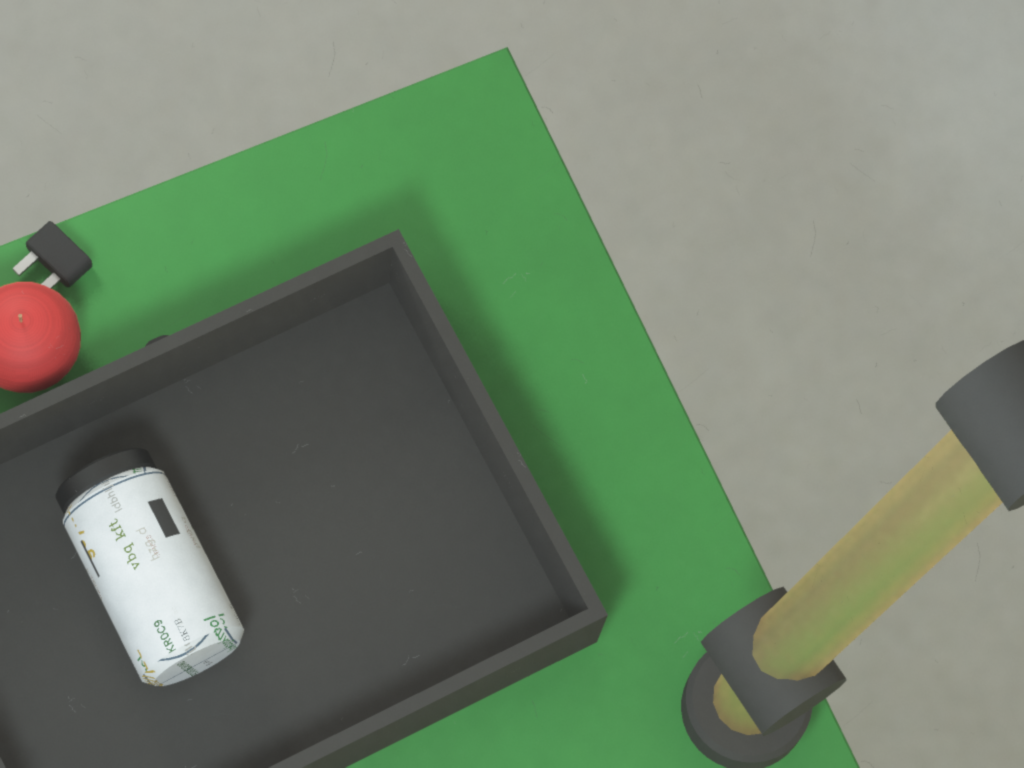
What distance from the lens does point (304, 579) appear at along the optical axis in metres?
2.202

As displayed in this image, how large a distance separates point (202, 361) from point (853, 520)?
1153mm

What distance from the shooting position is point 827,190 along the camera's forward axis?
333.7 centimetres

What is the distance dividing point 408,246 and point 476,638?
0.935ft

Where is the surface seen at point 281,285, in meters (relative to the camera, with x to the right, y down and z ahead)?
(-0.154, -0.066, 2.190)

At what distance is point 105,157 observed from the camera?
10.807 feet

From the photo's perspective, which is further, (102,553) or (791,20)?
(791,20)

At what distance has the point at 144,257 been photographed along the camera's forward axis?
2269 millimetres

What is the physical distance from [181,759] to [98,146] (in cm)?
125.4

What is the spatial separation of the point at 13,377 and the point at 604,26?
132.0 centimetres

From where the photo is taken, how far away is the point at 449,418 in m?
2.245

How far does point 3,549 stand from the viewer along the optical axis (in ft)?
7.200

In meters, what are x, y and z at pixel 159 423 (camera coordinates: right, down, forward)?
(-0.240, 0.027, 2.229)

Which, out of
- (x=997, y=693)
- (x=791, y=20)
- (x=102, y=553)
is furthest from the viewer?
(x=791, y=20)

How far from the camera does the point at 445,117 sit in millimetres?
2317

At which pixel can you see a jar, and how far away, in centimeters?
(148, 567), 212.1 centimeters

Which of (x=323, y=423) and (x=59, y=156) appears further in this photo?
(x=59, y=156)

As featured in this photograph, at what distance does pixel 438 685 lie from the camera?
2113 mm
